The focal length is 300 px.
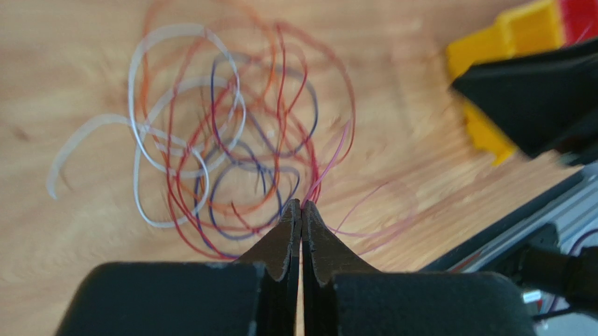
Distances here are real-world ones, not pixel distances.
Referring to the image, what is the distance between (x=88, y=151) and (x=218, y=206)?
10.8 cm

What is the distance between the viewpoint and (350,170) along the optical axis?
33.3 centimetres

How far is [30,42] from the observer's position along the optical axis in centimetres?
21.4

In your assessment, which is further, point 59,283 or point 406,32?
point 406,32

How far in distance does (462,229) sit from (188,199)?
1.173 feet

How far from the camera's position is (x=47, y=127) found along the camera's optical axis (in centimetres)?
21.9

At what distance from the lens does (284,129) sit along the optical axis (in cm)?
29.9

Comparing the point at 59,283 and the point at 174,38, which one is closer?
the point at 59,283

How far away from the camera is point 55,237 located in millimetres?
221

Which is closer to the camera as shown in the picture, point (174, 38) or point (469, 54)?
point (174, 38)

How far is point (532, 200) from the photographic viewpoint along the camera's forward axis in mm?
491

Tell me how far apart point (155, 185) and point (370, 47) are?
0.267 m

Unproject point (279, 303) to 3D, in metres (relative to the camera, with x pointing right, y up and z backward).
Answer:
(-0.004, -0.021, -0.047)

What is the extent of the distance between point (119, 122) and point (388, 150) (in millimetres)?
274

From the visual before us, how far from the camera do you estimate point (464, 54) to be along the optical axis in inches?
14.80

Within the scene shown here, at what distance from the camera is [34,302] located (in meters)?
0.216

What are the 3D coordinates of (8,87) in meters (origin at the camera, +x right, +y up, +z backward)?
(-0.205, 0.058, -0.209)
